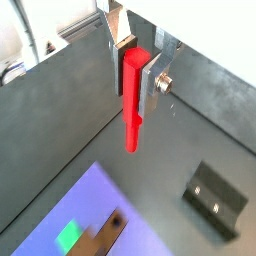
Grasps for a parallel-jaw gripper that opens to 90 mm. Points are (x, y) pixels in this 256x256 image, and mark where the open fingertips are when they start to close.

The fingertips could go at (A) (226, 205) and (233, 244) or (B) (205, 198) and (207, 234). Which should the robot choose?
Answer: B

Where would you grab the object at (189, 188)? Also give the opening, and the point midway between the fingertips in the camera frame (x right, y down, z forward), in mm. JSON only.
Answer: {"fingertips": [[201, 225], [210, 204]], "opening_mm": 48, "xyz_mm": [191, 151, 364]}

